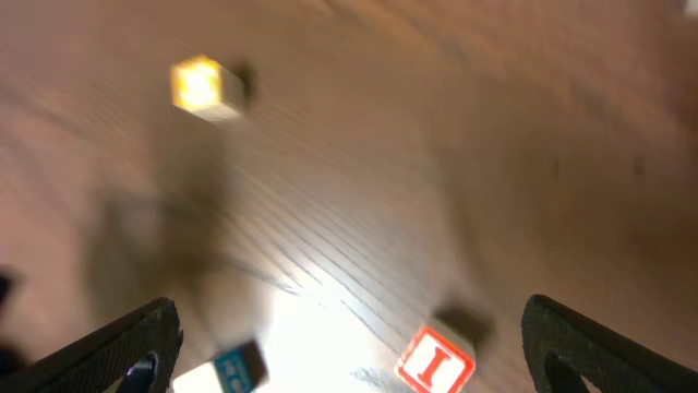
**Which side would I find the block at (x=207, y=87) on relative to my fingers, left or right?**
The block at (x=207, y=87)? left.

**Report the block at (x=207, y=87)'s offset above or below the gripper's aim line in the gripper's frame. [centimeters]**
You'd move 3.9 centimeters up.

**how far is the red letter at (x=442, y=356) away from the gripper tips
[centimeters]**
Approximately 10.1 centimeters.

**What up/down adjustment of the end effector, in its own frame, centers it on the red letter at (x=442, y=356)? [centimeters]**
Move the gripper 7.2 centimeters down.

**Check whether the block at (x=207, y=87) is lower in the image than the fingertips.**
No.

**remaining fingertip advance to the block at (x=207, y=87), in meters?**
Approximately 0.167 meters.

